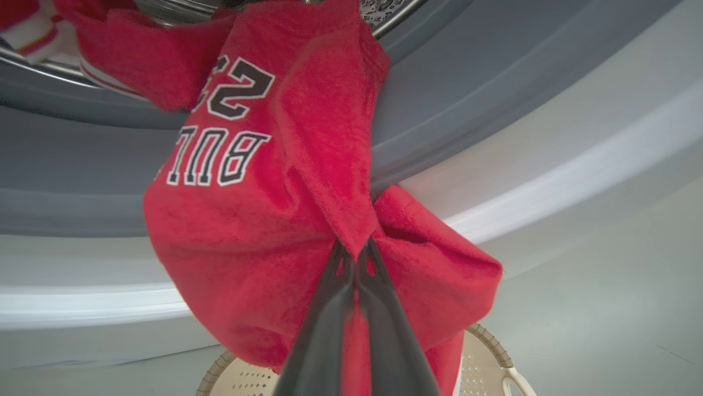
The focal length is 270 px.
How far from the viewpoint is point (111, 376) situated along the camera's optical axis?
0.986 ft

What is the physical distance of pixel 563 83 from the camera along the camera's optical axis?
0.324ft

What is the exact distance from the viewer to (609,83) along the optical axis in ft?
0.33

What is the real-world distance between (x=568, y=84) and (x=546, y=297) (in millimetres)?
478

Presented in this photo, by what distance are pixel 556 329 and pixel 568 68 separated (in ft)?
1.62

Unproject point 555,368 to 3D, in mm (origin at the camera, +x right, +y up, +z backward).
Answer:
(317, -246, -401)

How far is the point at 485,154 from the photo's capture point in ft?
0.43

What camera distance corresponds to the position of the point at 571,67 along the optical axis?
93 millimetres

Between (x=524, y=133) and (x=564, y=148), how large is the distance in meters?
0.03

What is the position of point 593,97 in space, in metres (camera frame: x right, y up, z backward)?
(0.100, 0.047, -0.106)

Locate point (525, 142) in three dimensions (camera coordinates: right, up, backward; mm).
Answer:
(83, 32, -126)

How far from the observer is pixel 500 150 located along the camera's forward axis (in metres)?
0.13

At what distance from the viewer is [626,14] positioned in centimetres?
7.7

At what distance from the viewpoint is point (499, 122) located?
4.43 inches

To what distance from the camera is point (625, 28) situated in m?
0.08
